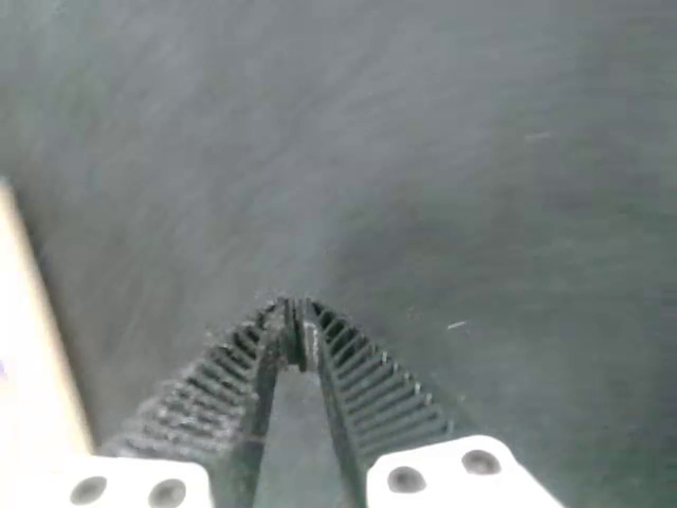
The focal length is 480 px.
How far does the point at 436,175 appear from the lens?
0.141 meters

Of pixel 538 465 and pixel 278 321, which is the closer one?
pixel 278 321

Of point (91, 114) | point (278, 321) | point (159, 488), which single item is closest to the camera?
point (159, 488)

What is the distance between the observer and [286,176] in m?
0.141

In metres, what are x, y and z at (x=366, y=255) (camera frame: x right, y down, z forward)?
(0.010, 0.003, 0.143)

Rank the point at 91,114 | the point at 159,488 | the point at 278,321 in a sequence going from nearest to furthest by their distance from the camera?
the point at 159,488 → the point at 278,321 → the point at 91,114

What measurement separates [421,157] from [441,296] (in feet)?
0.138

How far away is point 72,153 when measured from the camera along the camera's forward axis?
141 millimetres

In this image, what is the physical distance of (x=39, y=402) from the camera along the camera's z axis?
148 millimetres

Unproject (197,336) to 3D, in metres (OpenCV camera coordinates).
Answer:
(-0.041, 0.027, 0.146)

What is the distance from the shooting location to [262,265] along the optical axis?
0.471ft

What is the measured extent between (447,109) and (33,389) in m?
0.151

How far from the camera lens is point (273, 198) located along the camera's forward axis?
142 mm

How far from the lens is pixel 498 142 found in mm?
140

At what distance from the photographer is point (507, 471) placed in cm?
7.5

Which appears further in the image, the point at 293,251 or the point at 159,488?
the point at 293,251

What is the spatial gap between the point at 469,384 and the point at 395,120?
8.3 centimetres

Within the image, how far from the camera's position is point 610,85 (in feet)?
0.455

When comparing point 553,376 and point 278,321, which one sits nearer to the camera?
point 278,321

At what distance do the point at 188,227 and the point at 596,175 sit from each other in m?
0.121

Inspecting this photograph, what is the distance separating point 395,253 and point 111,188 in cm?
8.6

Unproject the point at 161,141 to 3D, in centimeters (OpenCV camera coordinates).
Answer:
(-5.0, -3.1, 14.0)

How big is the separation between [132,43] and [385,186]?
0.272 ft
